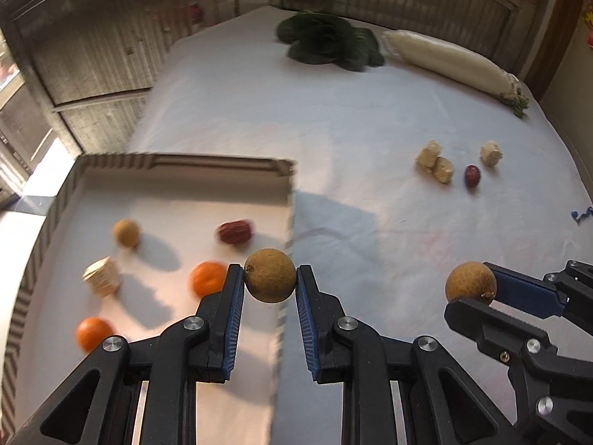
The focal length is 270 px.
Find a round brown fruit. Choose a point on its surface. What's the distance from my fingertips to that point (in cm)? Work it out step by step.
Where the fingertips would meet: at (267, 280), depth ≈ 13.1 cm
Round brown fruit: at (270, 280), depth ≈ 10.9 cm
Ahead = object depth − fingertip depth = 10.9 − 13.1 = -2.2 cm
Right of the fingertips ≈ 0.1 cm
Down from the fingertips ≈ -0.6 cm
Distance = √(ahead² + right² + down²) = √((-2.2)² + 0.1² + (-0.6)²) = 2.3 cm
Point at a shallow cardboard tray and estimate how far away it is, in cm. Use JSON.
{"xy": [45, 247], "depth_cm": 18.5}
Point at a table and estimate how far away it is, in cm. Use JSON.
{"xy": [358, 135], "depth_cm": 27.8}
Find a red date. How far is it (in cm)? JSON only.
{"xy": [472, 175], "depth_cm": 23.3}
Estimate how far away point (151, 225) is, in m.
0.221
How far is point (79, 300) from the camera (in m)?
0.182
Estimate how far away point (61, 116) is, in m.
0.762
